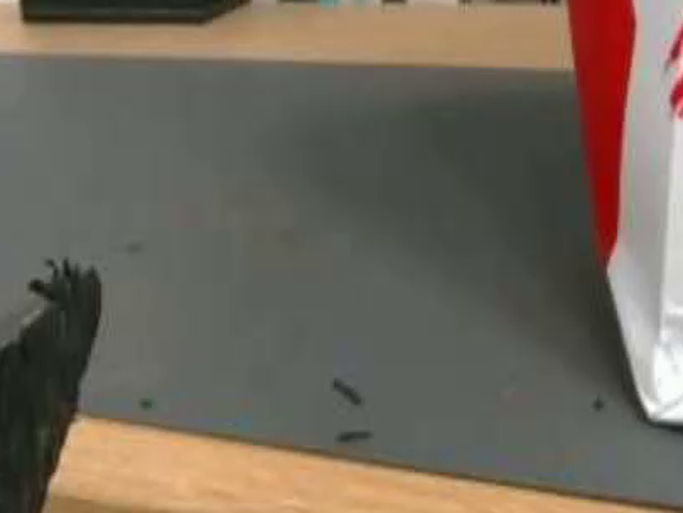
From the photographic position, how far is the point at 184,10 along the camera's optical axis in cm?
80.2

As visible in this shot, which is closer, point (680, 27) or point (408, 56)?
point (680, 27)

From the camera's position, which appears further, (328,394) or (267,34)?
(267,34)

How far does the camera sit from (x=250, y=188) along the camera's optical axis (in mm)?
433

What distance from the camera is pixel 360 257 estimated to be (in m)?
0.36

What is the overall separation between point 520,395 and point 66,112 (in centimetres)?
39.8

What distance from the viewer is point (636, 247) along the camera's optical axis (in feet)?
0.79

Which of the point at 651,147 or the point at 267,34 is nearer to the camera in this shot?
the point at 651,147

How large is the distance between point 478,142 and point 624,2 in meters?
0.24

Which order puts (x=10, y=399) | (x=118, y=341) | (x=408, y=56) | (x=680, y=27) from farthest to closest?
(x=408, y=56), (x=118, y=341), (x=680, y=27), (x=10, y=399)

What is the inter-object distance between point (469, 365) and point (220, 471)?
0.292 feet

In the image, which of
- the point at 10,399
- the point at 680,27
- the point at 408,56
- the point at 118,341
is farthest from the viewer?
the point at 408,56

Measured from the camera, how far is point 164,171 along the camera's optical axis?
0.46 m

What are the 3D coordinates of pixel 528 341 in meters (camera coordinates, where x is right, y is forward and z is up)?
(0.067, 0.289, -0.023)

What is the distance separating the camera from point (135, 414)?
0.894ft

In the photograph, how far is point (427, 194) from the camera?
0.41 metres

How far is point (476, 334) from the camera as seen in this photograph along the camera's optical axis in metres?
0.30

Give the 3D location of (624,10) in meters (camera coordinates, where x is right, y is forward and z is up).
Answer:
(0.082, 0.236, 0.053)

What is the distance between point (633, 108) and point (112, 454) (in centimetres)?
17.6

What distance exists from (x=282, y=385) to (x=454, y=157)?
205 mm

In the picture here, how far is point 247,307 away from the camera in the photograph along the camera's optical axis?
0.33 meters

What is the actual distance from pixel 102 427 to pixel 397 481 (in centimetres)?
9.9

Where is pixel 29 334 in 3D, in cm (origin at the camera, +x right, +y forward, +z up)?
(-4.2, 11.4, -0.8)
